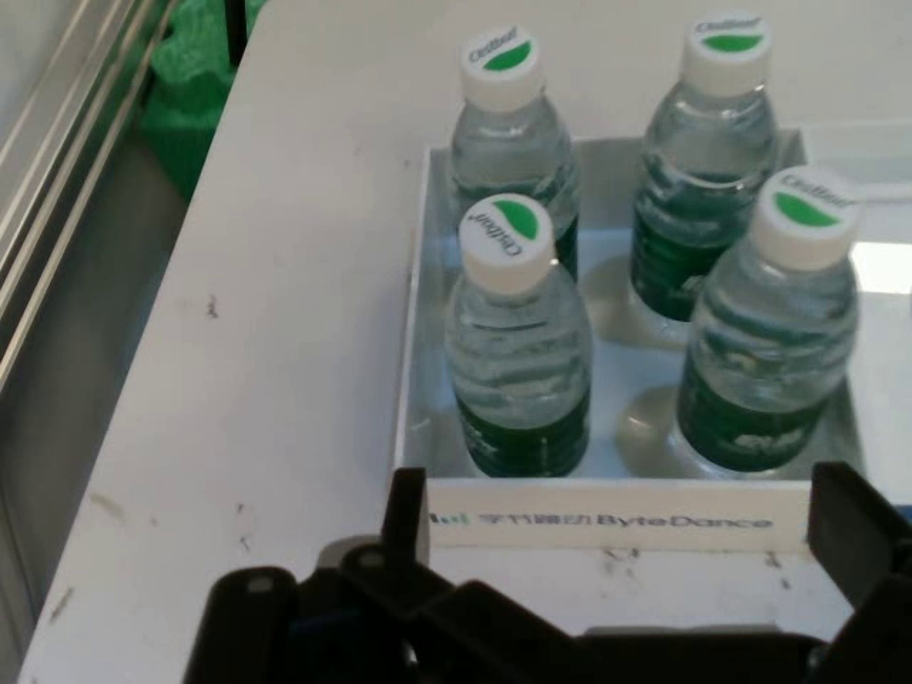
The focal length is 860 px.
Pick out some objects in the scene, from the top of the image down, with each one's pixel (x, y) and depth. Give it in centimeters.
- green bag: [193, 69]; 72.7 cm
- clear plastic water bottle: [508, 137]; 35.4 cm
- clear plastic water bottle: [710, 147]; 34.7 cm
- clear plastic water bottle: [774, 322]; 30.5 cm
- clear plastic water bottle: [517, 342]; 31.3 cm
- white box: [629, 490]; 35.6 cm

